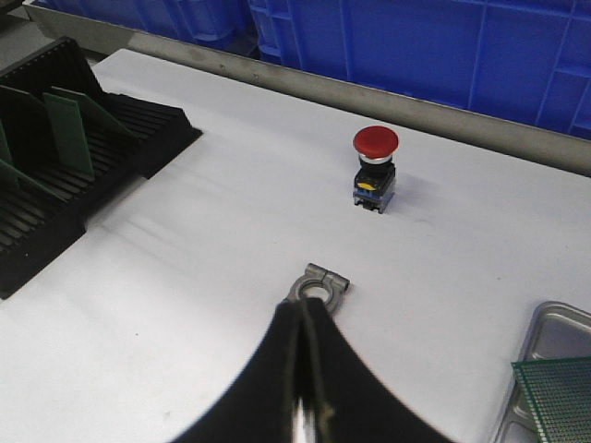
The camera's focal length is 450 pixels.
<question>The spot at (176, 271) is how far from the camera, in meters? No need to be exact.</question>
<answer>I'd estimate 0.41 meters.</answer>
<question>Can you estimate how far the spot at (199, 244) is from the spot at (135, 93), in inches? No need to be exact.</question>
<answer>Around 12 inches.</answer>
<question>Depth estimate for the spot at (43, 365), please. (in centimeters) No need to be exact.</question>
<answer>It's roughly 36 centimeters from the lens.</answer>
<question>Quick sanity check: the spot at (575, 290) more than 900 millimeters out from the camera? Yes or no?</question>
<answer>No.</answer>
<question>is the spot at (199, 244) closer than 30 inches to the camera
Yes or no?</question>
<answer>Yes.</answer>
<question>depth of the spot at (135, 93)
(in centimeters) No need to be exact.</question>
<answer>It's roughly 63 centimeters from the lens.</answer>
